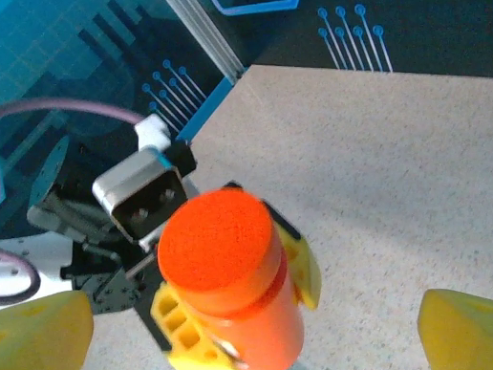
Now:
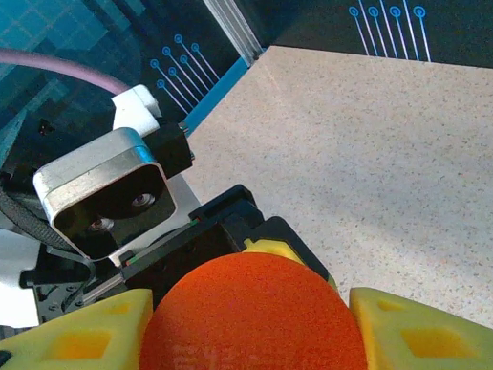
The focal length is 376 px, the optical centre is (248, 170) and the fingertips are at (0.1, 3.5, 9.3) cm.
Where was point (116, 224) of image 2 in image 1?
[149, 212]
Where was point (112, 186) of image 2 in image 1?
[149, 186]
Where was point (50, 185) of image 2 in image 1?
[106, 188]
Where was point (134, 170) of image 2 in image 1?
[161, 174]
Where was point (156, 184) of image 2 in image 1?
[174, 182]
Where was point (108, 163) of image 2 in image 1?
[143, 171]
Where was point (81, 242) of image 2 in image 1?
[128, 226]
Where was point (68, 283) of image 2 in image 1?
[99, 274]
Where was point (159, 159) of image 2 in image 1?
[175, 164]
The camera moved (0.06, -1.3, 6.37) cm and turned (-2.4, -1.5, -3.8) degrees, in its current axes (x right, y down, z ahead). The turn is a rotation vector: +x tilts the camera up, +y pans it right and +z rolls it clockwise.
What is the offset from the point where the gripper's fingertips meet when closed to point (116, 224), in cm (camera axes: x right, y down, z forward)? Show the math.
In image 1: (149, 212)
Lens distortion: small
Corrected for the turn = (149, 212) rotated by (2.4, 1.5, 3.8) degrees = (158, 190)
Parallax in x = 158 - 116 = 42 px
Pixels from centre = 158 - 248 = -90 px
Depth = (focal length * move right - pixels from centre * move ahead) / parallax = (376 * 0.06 - (-90) * 6.37) / 42 = (22.56 - (-573.3)) / 42 = 595.86 / 42 = 14.2 cm
Right of the camera = (x - centre x) * depth / focal length = (116 - 248) * 14.2 / 376 = -5.0 cm
Down from the camera = (y - centre y) * depth / focal length = (224 - 170) * 14.2 / 376 = 2.0 cm
Offset = (right, down, depth) - fingertips = (-5.0, 2.0, 14.2) - (0.1, 3.5, 9.3) = (-5.1, -1.5, 4.9) cm
Between the fingers? no
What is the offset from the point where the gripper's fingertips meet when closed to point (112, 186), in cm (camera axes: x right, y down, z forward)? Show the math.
In image 1: (149, 186)
Lens distortion: small
Corrected for the turn = (149, 186) rotated by (2.4, 1.5, 3.8) degrees = (159, 164)
Parallax in x = 159 - 112 = 47 px
Pixels from centre = 159 - 248 = -89 px
Depth = (focal length * move right - pixels from centre * move ahead) / parallax = (376 * 0.06 - (-89) * 6.37) / 47 = (22.56 - (-566.93)) / 47 = 589.49 / 47 = 12.5 cm
Right of the camera = (x - centre x) * depth / focal length = (112 - 248) * 12.5 / 376 = -4.5 cm
Down from the camera = (y - centre y) * depth / focal length = (186 - 170) * 12.5 / 376 = 0.5 cm
Offset = (right, down, depth) - fingertips = (-4.5, 0.5, 12.5) - (0.1, 3.5, 9.3) = (-4.6, -3.0, 3.2) cm
Between the fingers? no
